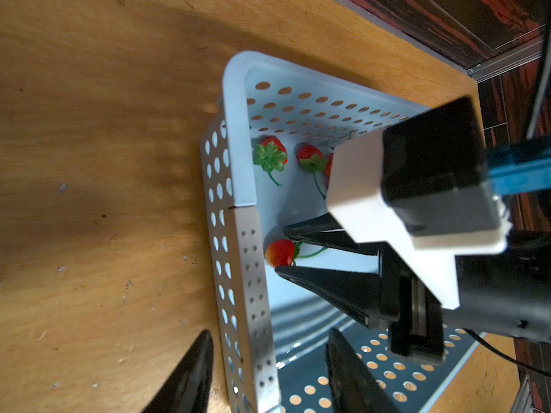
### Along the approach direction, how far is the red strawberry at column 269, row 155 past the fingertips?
about 12.4 cm

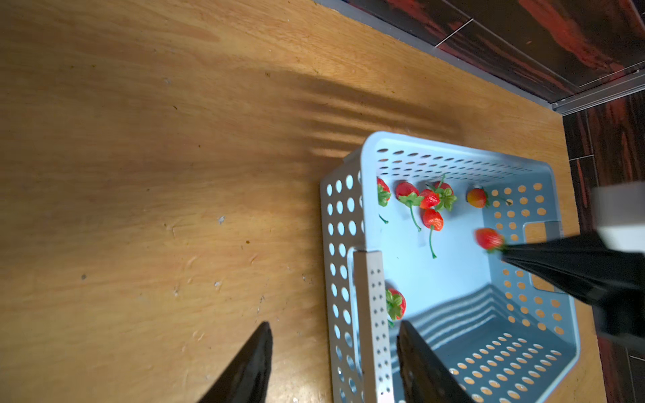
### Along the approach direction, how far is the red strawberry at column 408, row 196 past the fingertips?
about 15.6 cm

